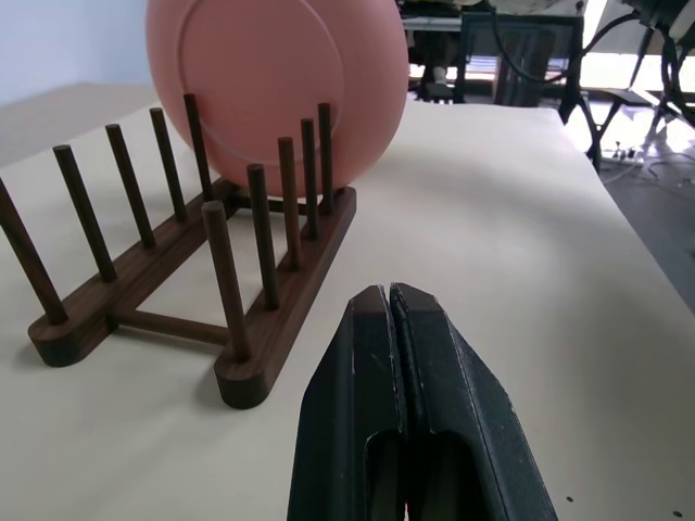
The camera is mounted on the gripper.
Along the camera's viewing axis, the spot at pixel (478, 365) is 7.1 cm out.
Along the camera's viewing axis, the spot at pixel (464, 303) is 26.1 cm out.
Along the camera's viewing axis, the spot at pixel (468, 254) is 30.7 cm out.
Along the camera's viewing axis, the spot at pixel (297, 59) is 28.4 cm out.
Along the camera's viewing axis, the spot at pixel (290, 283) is 25.2 cm out.
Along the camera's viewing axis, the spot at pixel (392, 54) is 27.5 cm out.
